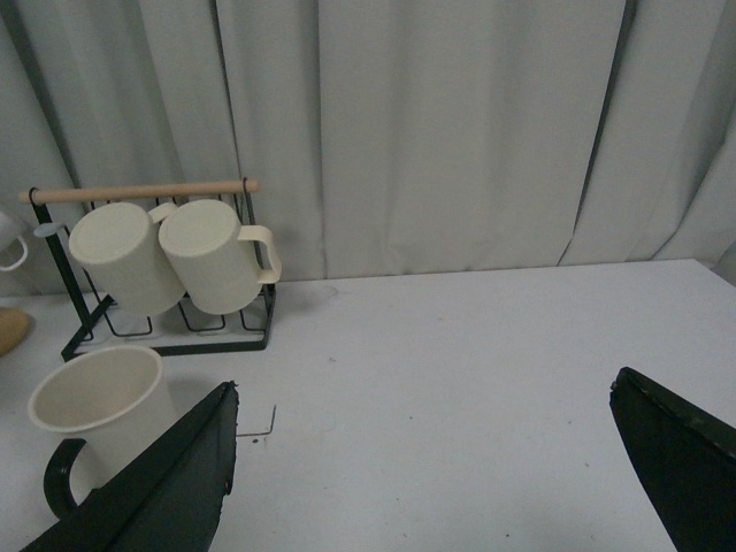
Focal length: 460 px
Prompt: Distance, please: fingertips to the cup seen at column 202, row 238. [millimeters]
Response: I estimate 366 millimeters.

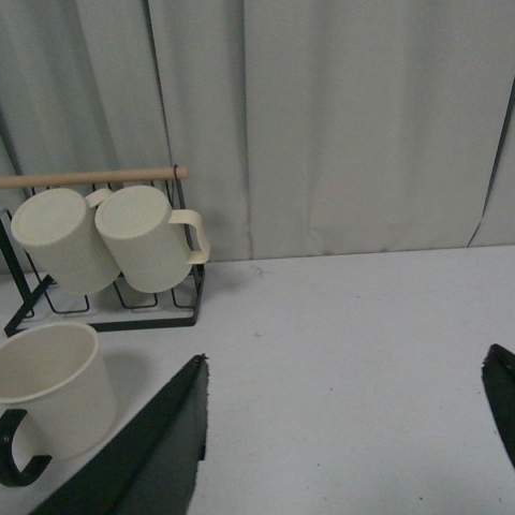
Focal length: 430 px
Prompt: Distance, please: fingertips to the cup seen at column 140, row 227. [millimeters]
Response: I estimate 360 millimeters.

